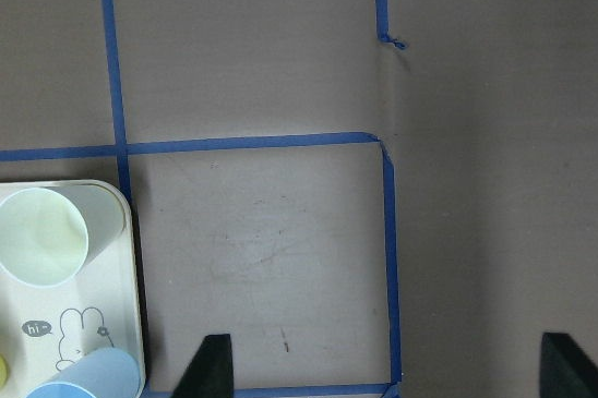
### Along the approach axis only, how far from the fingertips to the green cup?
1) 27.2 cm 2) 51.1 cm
1)

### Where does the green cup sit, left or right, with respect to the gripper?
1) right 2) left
2)

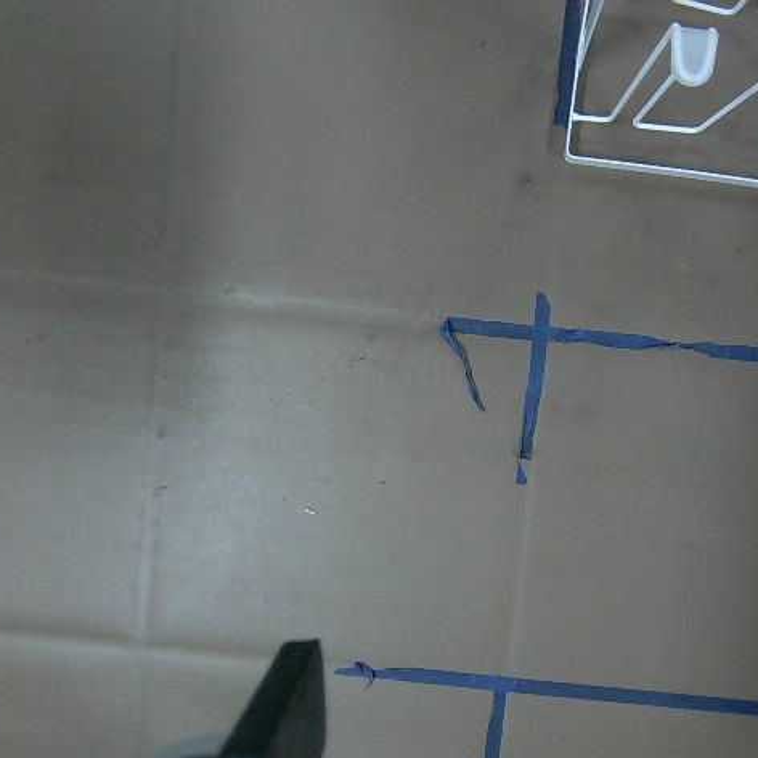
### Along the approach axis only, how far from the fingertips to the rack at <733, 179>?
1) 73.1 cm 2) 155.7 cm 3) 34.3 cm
3)

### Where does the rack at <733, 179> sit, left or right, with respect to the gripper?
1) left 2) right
2)

